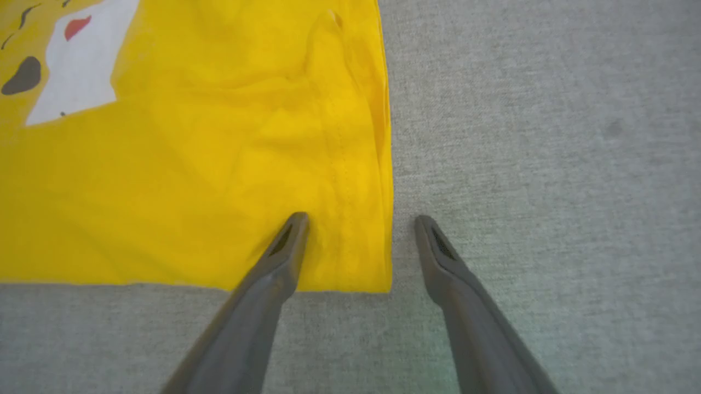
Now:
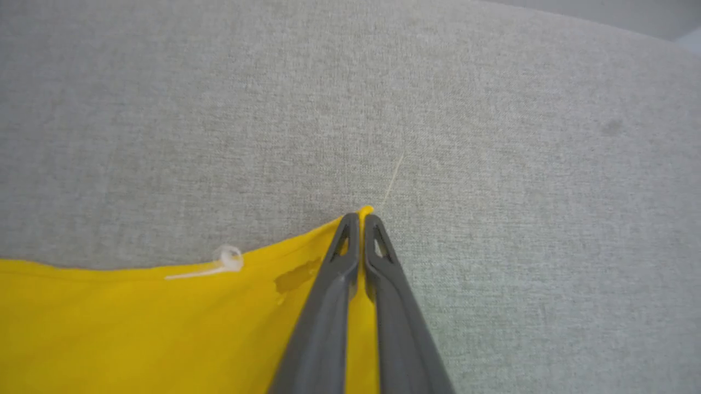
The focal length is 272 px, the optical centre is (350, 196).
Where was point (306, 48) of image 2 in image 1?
out of view
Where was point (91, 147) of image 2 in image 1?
out of view
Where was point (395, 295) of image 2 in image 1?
on the gripper
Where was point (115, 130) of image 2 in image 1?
out of view
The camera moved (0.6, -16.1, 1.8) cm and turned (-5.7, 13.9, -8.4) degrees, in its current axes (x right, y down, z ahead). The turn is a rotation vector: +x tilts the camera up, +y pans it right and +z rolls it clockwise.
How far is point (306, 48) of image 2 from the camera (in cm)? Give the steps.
In image 1: out of view, so can't triangulate
Estimated depth ≈ 13.5 cm
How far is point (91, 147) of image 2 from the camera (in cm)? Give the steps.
In image 1: out of view, so can't triangulate
Estimated depth ≈ 11.0 cm
